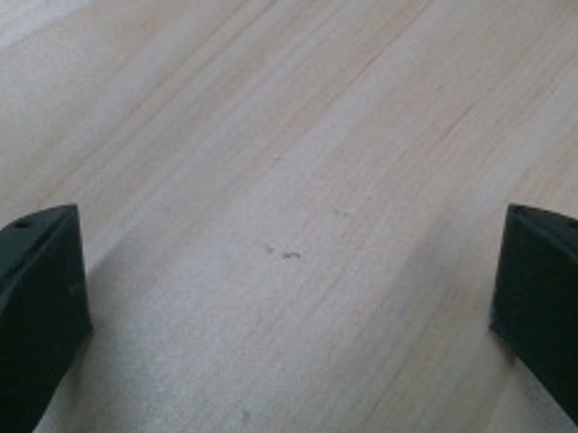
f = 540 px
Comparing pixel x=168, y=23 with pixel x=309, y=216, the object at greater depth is pixel x=168, y=23.
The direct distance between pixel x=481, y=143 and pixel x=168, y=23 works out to 0.081 m.
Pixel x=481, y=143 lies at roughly 0.125 m from the camera.
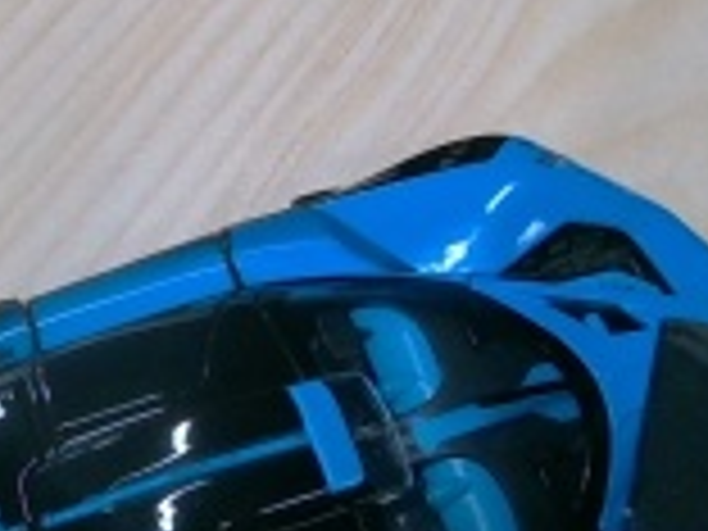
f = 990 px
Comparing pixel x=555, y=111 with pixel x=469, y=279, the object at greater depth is pixel x=555, y=111.
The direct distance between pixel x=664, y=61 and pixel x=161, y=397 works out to 0.113 m.
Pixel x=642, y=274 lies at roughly 0.113 m from the camera.
